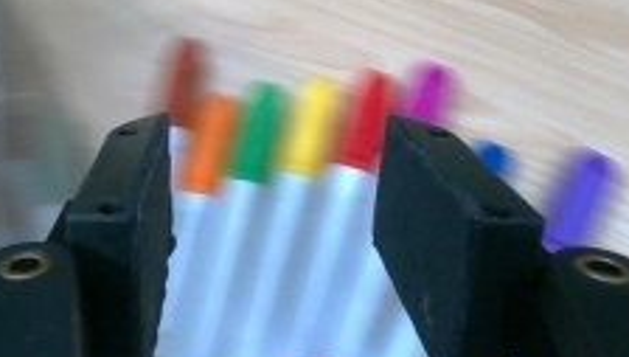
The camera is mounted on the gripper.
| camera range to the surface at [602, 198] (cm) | 24 |
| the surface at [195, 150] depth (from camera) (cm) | 24 |
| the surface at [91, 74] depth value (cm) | 27 |
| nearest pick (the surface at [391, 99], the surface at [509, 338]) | surface at [509, 338] |
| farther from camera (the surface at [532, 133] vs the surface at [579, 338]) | surface at [532, 133] |
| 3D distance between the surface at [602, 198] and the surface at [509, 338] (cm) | 18 |
